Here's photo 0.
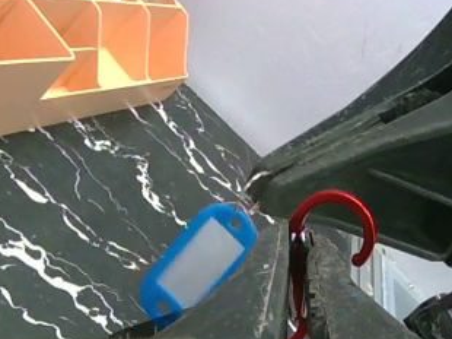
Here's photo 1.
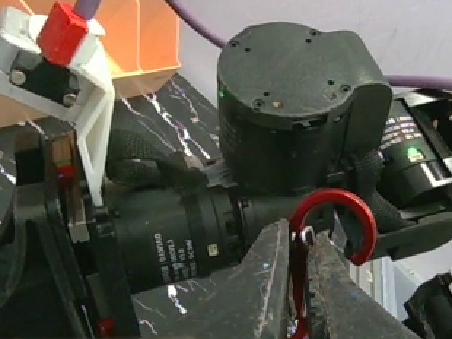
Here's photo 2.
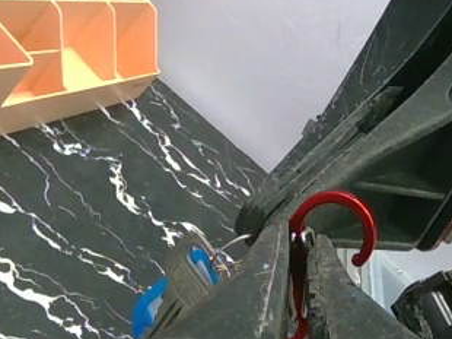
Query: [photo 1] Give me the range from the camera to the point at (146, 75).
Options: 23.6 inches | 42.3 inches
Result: 23.6 inches
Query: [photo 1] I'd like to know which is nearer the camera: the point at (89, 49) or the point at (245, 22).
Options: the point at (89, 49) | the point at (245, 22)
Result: the point at (89, 49)
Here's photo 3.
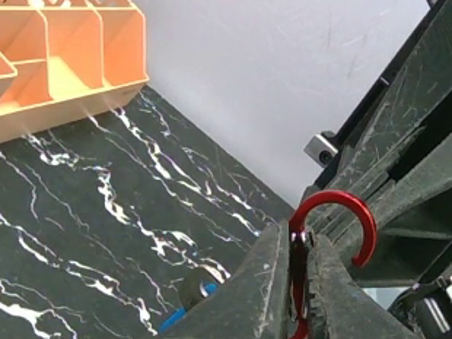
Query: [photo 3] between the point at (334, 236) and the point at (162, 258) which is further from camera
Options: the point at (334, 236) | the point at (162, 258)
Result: the point at (162, 258)
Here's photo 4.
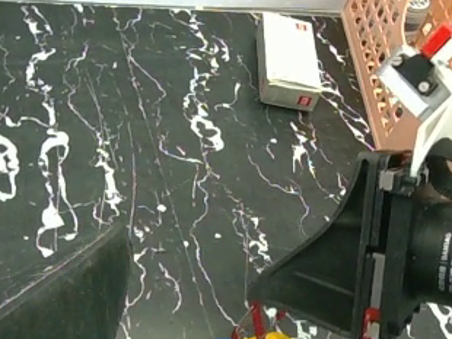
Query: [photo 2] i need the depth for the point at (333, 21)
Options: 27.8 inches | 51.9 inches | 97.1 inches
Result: 27.8 inches
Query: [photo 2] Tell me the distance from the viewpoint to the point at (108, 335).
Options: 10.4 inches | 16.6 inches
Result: 16.6 inches
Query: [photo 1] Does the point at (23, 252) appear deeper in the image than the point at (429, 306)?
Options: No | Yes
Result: No
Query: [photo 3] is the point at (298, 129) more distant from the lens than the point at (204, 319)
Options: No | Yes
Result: Yes
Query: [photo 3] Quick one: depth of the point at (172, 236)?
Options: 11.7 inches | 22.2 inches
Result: 22.2 inches
